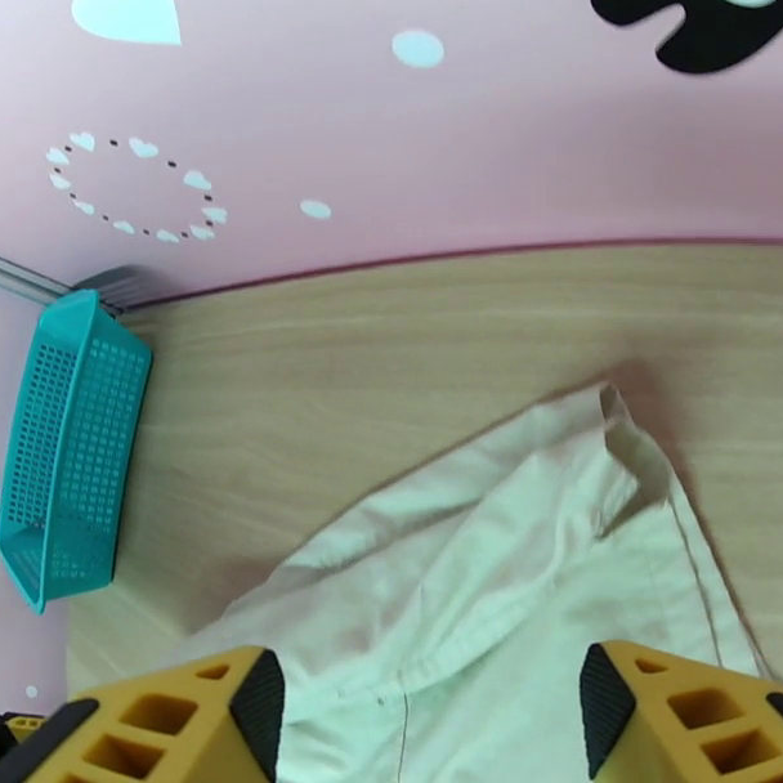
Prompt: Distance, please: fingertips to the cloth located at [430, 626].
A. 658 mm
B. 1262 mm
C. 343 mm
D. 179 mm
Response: D.

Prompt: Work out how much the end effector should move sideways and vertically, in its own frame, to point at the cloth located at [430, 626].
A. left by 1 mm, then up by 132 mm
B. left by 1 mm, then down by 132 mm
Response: B.

